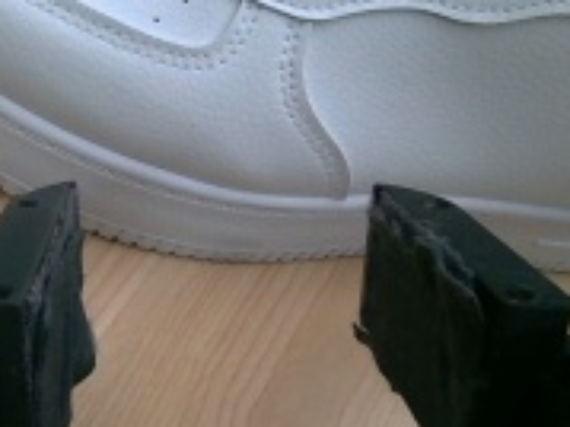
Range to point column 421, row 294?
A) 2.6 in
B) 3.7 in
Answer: B)
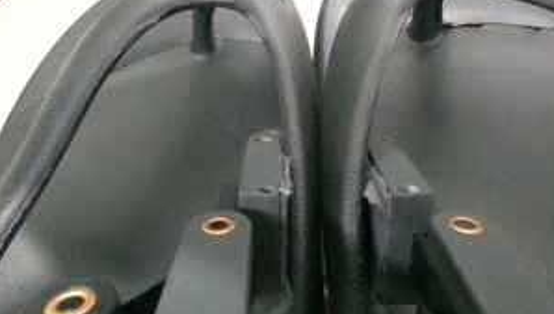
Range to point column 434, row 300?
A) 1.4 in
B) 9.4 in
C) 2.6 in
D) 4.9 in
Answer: C)
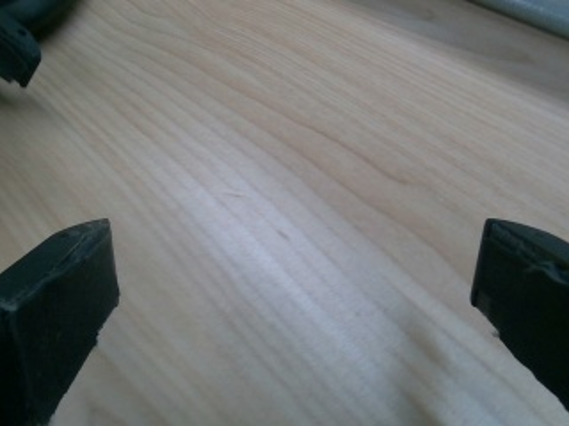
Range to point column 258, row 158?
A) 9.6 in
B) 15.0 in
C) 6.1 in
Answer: C)
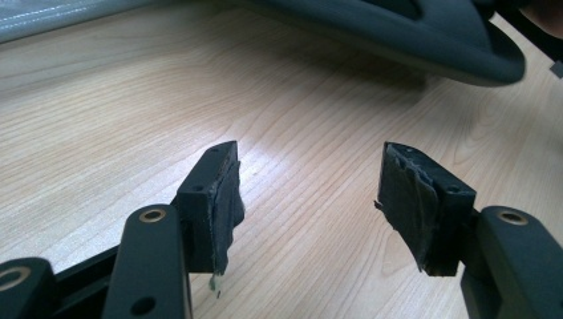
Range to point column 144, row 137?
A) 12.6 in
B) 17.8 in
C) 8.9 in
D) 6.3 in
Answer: D)
